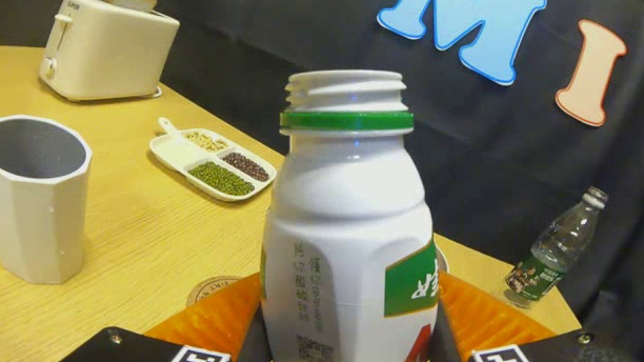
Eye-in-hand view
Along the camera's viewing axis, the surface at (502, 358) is 69 millimetres out.
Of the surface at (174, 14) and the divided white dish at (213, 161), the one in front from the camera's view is the divided white dish at (213, 161).
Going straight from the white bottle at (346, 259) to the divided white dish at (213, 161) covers 364 millimetres.
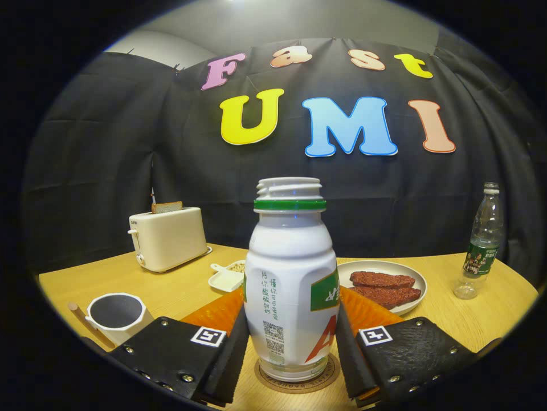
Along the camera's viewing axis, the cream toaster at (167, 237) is 394 millimetres out.
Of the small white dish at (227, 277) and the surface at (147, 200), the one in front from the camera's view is the small white dish at (227, 277).
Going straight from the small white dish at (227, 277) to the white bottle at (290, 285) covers 316 millimetres.
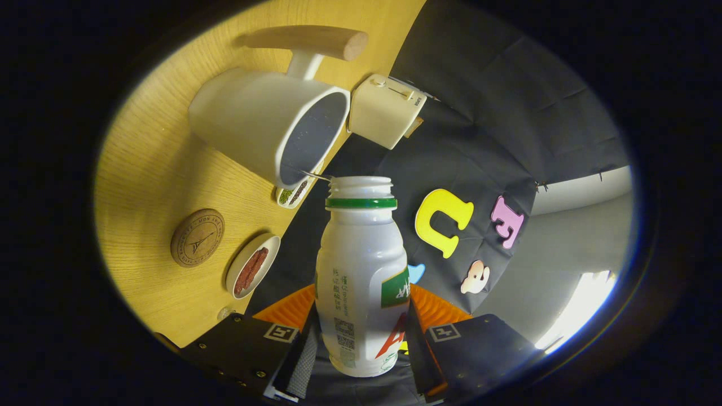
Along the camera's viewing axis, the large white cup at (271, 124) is 67 millimetres out.
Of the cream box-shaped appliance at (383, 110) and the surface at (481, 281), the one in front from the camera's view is the cream box-shaped appliance at (383, 110).
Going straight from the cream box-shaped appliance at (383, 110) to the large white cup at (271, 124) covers 340 millimetres.
